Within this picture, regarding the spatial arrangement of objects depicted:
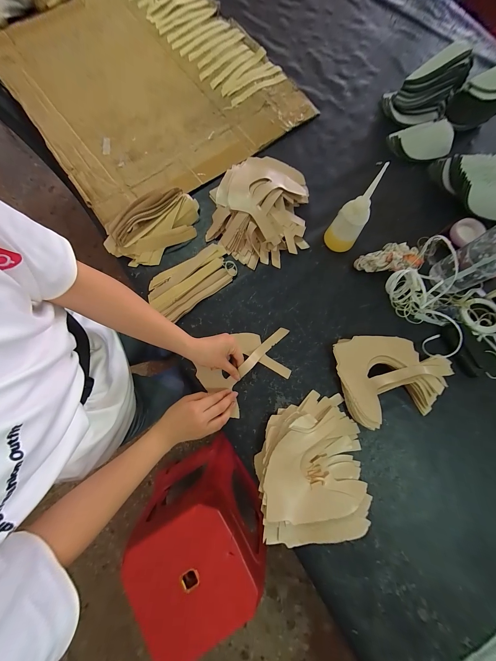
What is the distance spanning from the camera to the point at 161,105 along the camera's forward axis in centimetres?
60.6

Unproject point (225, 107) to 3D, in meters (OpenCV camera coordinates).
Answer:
(-0.058, -0.582, 0.587)

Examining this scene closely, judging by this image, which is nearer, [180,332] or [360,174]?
[180,332]

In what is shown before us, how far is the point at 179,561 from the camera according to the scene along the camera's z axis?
22.69 inches

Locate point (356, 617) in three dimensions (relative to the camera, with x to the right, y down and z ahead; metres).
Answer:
(0.177, 0.467, 0.367)

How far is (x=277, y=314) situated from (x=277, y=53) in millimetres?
773

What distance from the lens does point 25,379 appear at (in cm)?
20.0

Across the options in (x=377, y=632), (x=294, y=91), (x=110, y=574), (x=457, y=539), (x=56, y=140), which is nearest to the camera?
(x=377, y=632)

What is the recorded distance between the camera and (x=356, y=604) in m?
0.37

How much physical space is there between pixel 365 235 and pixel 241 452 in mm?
570

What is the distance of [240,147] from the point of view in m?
0.57

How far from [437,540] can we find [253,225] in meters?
0.69

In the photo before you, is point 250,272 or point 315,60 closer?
point 250,272

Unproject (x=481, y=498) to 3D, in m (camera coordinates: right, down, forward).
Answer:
(0.437, 0.314, 0.422)

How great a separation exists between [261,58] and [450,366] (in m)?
0.92

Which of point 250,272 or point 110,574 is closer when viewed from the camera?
point 250,272

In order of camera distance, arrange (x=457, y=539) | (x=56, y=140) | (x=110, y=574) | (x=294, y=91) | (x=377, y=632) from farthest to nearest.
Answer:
(x=110, y=574) > (x=294, y=91) > (x=56, y=140) > (x=457, y=539) > (x=377, y=632)

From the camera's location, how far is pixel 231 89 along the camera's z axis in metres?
0.60

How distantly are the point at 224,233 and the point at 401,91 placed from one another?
0.60 meters

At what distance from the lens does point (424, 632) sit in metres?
0.36

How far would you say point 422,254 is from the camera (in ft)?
1.63

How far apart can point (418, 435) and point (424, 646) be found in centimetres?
31.5

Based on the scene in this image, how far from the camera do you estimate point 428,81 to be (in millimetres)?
545
